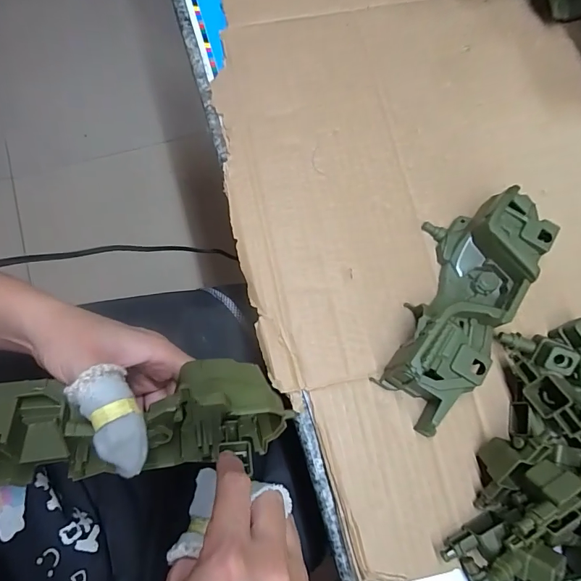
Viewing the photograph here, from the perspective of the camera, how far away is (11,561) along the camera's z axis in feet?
0.739

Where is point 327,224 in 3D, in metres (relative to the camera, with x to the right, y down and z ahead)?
(0.028, -0.050, 0.327)

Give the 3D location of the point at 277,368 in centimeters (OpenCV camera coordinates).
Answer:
(-1.0, 5.6, 28.7)

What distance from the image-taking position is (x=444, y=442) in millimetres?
283

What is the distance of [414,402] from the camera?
29.0 cm

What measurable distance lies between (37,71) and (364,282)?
1851mm

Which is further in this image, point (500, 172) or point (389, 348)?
point (500, 172)

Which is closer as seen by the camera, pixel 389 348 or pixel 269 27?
pixel 389 348

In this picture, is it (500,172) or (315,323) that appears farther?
(500,172)

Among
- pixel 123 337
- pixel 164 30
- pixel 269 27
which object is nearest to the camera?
pixel 123 337

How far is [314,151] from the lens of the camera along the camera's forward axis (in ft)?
1.138

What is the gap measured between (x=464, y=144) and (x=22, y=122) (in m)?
1.844

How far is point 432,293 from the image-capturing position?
1.042 ft

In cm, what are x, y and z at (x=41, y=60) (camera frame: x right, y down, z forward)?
(-96.3, -87.7, 159.1)

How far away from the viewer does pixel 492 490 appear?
26.4 centimetres

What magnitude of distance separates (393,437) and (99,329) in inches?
8.08

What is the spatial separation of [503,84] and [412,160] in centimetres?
11.1

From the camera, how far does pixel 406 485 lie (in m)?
0.274

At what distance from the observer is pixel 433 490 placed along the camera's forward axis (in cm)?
27.4

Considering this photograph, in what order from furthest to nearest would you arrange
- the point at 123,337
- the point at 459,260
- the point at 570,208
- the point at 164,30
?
the point at 164,30
the point at 570,208
the point at 459,260
the point at 123,337

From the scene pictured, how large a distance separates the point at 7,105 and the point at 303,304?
1.858 m

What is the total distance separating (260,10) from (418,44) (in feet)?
0.466

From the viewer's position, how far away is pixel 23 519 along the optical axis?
0.791ft
